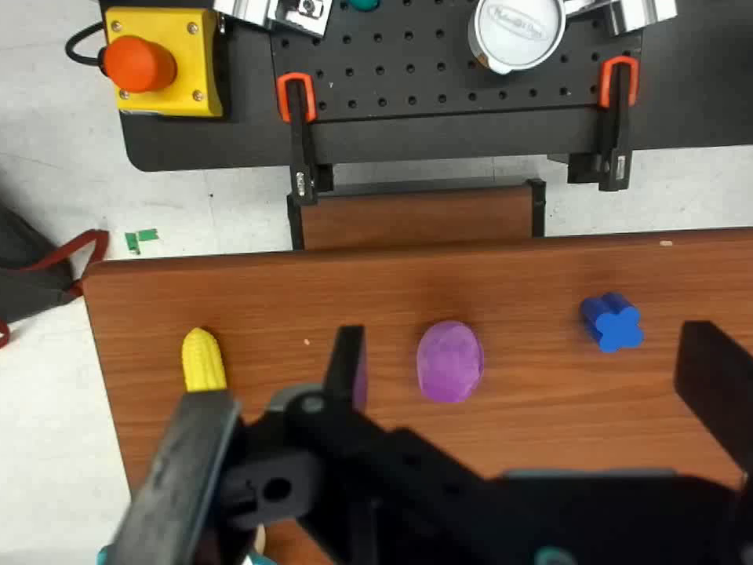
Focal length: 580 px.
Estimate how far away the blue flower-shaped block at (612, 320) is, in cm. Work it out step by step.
Real span ≈ 4.6 cm
Edges: (605, 294), (620, 348)
Span in the image = √((620 - 605)² + (348 - 294)²) = 56 px
Distance = focal length · real span / span in the image = 580 · 4.6 / 56 = 47.6 cm
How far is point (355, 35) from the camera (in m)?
0.439
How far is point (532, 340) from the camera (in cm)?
51.0
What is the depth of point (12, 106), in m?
1.125
